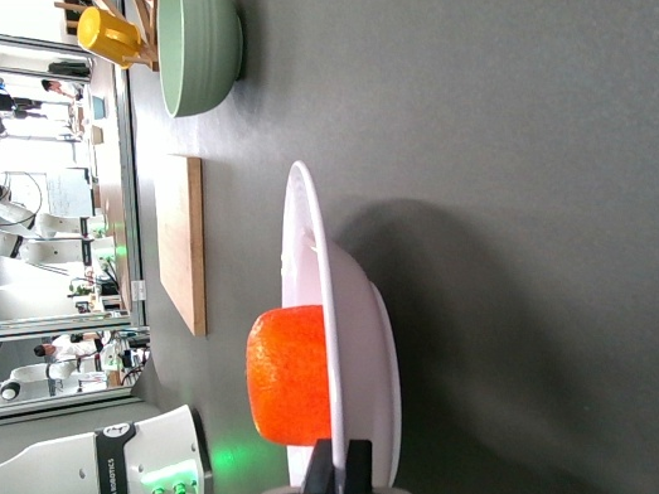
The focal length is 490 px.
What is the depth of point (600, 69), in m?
0.143
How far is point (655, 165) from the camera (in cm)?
13.1
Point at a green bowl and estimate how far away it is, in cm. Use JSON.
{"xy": [200, 42], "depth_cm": 38.4}
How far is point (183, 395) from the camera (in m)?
0.898
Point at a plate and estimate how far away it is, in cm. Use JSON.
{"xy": [334, 276], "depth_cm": 16.8}
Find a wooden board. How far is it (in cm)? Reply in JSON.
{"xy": [178, 174], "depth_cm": 66.5}
